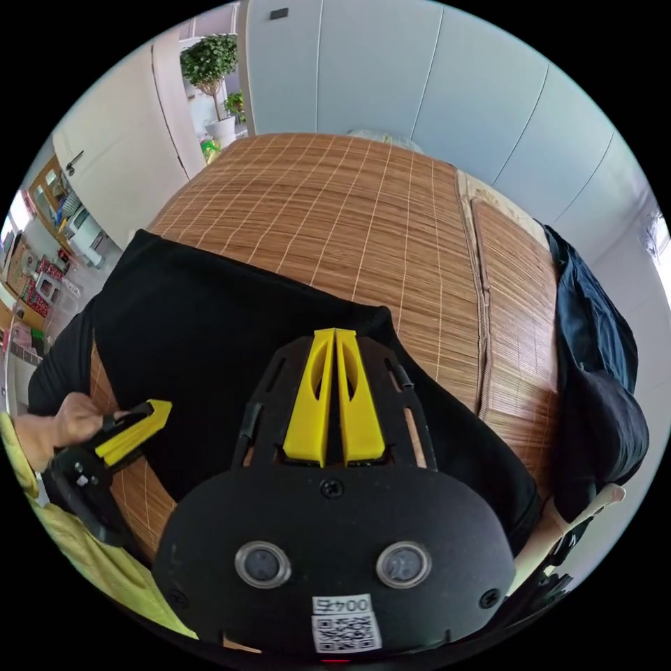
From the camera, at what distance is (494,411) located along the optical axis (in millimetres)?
265

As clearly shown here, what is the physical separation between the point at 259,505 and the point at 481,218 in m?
0.722

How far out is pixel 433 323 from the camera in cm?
30.8

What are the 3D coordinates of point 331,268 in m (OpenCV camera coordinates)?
(-0.012, -0.130, 0.331)

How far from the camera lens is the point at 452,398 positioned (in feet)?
0.803

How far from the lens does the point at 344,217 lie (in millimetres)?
376

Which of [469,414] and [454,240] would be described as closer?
[469,414]

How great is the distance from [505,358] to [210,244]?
655 millimetres

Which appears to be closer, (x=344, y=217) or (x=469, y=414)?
(x=469, y=414)

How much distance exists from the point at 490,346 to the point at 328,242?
0.367 metres

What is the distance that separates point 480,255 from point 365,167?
418 millimetres

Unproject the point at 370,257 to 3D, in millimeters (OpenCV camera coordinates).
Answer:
(61, -157, 343)

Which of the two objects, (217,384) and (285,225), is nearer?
(217,384)

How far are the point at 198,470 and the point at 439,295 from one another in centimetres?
50.1

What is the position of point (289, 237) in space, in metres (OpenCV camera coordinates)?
(-0.097, -0.207, 0.351)

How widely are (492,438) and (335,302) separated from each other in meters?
0.331

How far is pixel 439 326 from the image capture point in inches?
12.07

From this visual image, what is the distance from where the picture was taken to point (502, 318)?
1.061ft

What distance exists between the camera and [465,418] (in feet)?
0.769

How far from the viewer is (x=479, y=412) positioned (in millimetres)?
262

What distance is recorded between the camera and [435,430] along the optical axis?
0.231 metres
